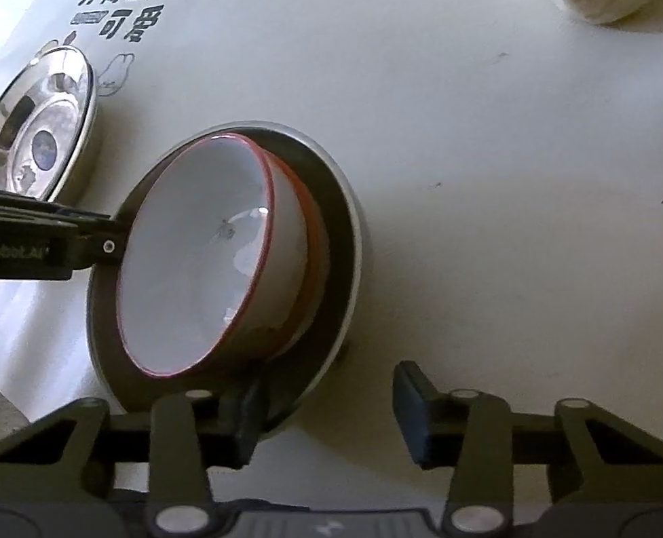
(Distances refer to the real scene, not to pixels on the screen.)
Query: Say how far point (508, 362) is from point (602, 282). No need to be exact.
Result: Roughly 5 cm in a straight line.
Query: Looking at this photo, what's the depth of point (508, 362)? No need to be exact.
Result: Roughly 18 cm.
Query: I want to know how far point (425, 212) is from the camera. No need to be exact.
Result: Somewhere near 21 cm.
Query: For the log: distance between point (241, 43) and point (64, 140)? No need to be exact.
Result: Looks like 15 cm.
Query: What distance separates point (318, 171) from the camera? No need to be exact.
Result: Estimated at 15 cm.
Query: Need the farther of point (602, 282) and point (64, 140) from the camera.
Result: It would be point (64, 140).
